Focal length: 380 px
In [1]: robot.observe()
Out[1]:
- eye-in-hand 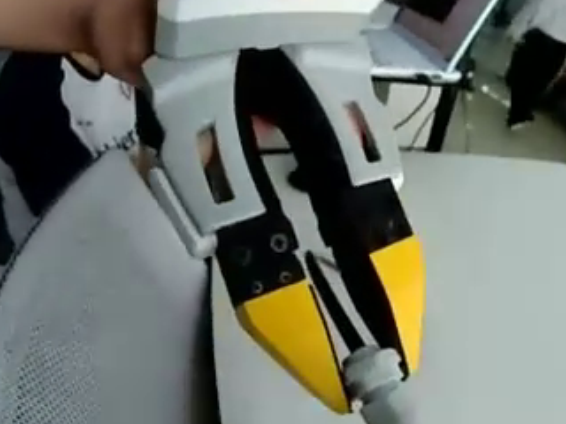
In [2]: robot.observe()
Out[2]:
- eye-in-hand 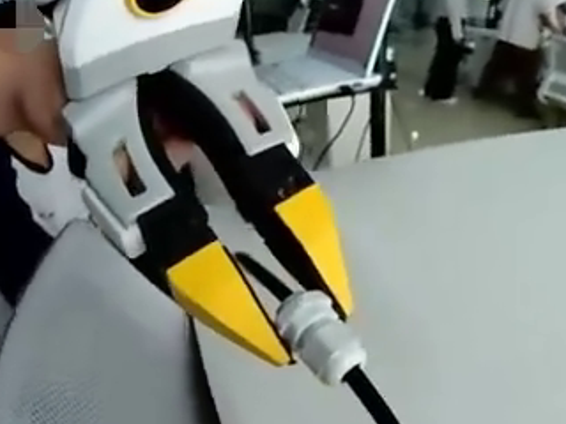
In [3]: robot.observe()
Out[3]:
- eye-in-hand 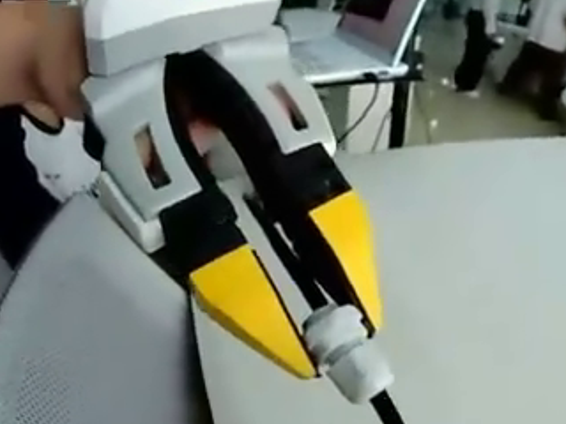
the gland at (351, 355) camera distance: 10.6 cm
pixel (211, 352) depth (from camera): 32.6 cm
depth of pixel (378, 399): 10.5 cm
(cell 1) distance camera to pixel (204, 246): 10.8 cm
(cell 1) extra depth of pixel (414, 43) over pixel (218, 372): 30.8 cm
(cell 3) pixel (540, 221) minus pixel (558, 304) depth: 12.3 cm
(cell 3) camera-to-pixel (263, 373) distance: 30.2 cm
